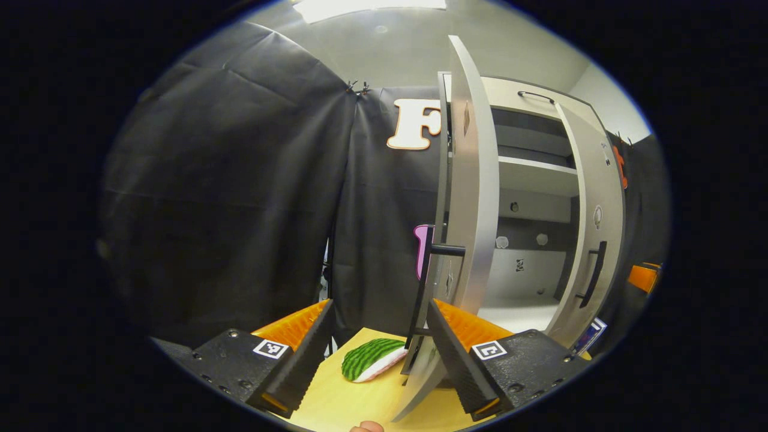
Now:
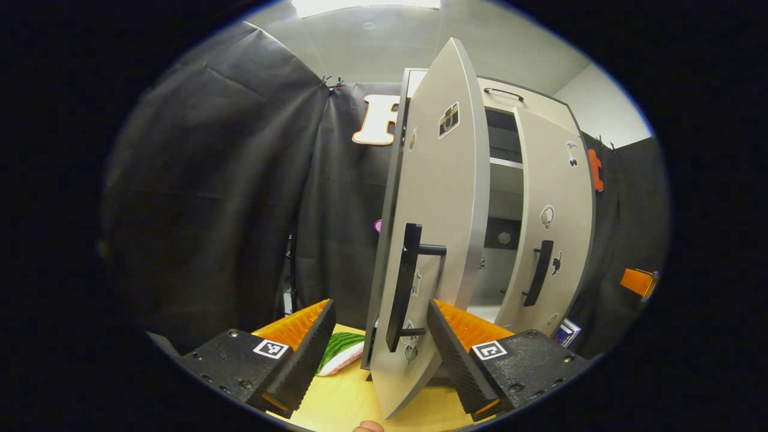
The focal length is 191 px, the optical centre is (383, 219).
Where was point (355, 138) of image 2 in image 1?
[390, 143]
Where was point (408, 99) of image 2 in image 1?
[448, 104]
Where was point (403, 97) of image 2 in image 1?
[443, 102]
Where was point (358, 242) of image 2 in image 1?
[397, 248]
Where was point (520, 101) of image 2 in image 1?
[552, 104]
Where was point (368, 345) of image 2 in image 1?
[412, 351]
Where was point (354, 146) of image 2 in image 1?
[389, 151]
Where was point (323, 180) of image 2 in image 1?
[359, 186]
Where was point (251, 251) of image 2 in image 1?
[288, 259]
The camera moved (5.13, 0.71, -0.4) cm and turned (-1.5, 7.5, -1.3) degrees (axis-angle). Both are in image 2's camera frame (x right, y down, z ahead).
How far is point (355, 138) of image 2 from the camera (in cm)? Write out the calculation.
Same point in image 1: (390, 143)
Lens distortion: too large to triangulate
Estimated depth ≈ 68.6 cm
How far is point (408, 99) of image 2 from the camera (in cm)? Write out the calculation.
Same point in image 1: (448, 104)
Lens distortion: too large to triangulate
Estimated depth ≈ 35.9 cm
